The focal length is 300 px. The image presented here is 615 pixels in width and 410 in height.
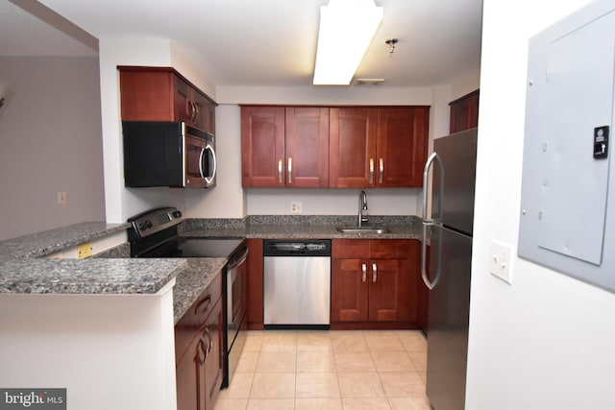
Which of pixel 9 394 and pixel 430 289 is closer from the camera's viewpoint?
pixel 9 394

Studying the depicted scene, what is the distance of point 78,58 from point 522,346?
3513 mm

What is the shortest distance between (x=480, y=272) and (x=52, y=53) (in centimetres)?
343

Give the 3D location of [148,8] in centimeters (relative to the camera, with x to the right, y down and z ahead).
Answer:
(-83, -103, 158)

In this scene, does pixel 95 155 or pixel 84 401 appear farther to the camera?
pixel 95 155

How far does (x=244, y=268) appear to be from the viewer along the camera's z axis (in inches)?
106

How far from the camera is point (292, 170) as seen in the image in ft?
9.84

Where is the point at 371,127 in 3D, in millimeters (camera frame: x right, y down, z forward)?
(630, -768, 2975)

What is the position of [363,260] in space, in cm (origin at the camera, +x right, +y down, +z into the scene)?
(52, 52, 279)

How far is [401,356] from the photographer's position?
7.98ft

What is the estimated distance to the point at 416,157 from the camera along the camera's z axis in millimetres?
3004

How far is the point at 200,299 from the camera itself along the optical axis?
1472mm

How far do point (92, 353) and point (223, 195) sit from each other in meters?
2.24

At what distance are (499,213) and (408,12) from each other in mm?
1177

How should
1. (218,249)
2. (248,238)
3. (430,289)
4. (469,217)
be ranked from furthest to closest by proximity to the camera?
(248,238) > (218,249) > (430,289) > (469,217)

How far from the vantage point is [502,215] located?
3.34 feet

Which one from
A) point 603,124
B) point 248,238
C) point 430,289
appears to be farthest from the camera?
point 248,238

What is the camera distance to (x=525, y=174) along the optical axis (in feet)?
2.93

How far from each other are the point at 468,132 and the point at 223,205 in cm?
232

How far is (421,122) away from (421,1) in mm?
1613

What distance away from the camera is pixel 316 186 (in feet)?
9.91

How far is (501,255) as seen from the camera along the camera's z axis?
1023 mm

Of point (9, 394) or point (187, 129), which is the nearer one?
point (9, 394)
